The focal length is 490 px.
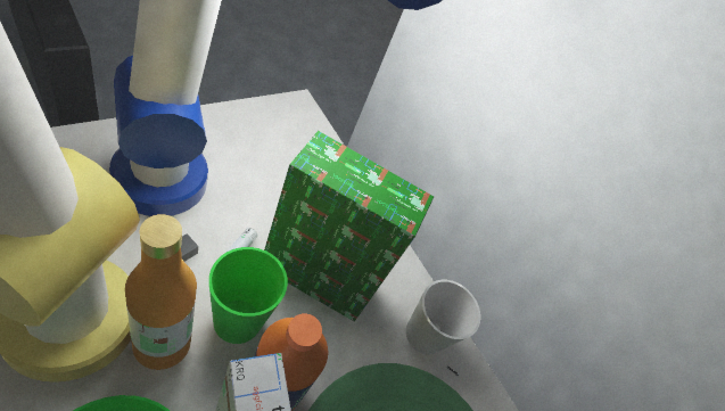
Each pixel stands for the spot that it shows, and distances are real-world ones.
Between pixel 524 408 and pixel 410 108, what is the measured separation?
57.1 cm

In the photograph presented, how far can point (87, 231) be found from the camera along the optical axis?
1.278ft

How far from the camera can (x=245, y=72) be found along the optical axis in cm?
178.9

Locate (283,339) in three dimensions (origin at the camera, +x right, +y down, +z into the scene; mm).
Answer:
(-71, 121, 448)

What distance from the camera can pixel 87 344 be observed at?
50.0 centimetres

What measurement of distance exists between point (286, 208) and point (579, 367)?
20.34 inches

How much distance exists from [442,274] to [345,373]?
427 millimetres

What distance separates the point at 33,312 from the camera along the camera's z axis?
0.368m

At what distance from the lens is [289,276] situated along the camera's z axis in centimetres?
63.0

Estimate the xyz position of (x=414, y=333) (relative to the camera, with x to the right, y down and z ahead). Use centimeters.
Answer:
(6.6, 16.0, 62.2)

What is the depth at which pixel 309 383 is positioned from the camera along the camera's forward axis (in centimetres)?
46.4

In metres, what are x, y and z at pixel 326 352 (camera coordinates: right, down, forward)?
(-0.035, 0.141, 0.478)

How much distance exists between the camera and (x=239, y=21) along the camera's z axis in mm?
1952

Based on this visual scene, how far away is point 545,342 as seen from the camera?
30.88 inches

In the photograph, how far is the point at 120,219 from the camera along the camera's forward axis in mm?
415
